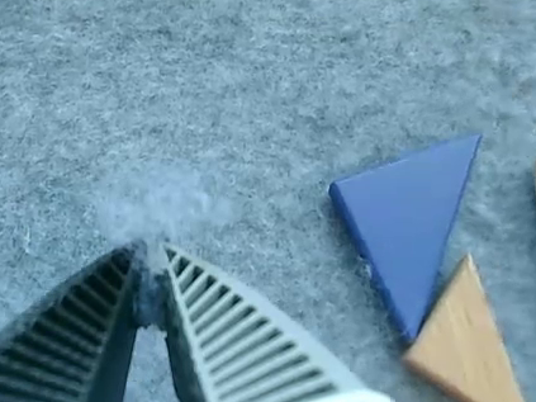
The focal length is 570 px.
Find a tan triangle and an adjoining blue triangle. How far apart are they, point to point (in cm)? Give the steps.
Tan triangle: at (459, 349), depth ~ 14.2 cm
Adjoining blue triangle: at (397, 208), depth ~ 15.8 cm
Gap in the image plane ~ 3.5 cm
Depth gap = 15.8 - 14.2 = 1.6 cm
Straight-line distance = sqrt(gap in the image plane**2 + depth gap**2) = sqrt(3.5**2 + 1.6**2) = 3.8 cm
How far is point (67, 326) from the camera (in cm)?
10.0
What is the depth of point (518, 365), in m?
0.148
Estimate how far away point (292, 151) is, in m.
0.177
